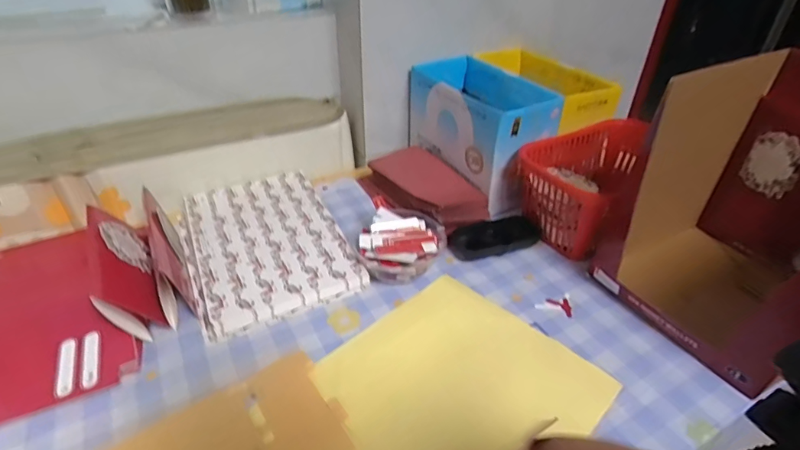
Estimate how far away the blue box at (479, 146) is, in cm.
68.3
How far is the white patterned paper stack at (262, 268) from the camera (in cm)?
57.6
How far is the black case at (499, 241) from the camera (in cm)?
58.9
